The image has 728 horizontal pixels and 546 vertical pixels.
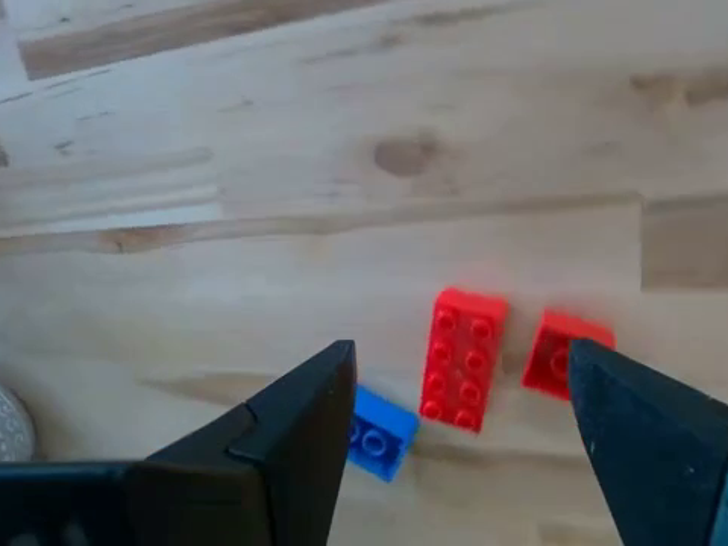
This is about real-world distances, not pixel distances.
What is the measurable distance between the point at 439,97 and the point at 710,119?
4.26 inches

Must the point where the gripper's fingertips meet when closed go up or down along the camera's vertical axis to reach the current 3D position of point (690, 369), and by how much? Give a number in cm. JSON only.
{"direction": "down", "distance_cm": 2.4}

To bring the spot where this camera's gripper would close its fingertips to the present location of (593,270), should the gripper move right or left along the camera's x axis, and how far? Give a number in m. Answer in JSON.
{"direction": "right", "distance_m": 0.079}

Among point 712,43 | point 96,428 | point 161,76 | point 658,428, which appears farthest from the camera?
point 96,428

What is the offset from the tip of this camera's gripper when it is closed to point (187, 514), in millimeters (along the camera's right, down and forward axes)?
(-39, 2, -62)

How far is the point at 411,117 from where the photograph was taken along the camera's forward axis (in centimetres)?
22.1

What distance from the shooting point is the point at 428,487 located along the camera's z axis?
0.926 feet

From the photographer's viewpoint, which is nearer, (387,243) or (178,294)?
(387,243)

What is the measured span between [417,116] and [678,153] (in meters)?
0.11

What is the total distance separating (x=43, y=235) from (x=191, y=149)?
0.466 feet

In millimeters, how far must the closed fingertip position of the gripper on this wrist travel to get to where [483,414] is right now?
136

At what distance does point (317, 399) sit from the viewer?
3.10 inches

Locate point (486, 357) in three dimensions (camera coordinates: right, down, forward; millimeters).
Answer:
(56, 39, 221)

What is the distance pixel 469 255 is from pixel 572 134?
0.07m

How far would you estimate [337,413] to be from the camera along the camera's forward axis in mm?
90

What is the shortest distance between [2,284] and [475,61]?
363 mm

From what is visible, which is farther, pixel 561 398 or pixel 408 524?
pixel 408 524

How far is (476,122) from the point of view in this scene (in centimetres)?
21.0

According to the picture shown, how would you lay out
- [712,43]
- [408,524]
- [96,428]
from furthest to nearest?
[96,428] > [408,524] > [712,43]

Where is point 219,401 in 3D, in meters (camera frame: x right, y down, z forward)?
(-0.092, 0.083, 0.329)

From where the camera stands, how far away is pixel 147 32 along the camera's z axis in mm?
265

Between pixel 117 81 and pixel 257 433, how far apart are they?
0.903 feet

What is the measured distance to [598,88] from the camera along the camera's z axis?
0.19 meters

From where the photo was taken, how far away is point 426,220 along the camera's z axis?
0.766ft

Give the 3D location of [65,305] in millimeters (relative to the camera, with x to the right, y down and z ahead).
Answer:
(-202, 22, 359)

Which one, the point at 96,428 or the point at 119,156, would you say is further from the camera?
the point at 96,428

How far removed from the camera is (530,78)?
0.20 m
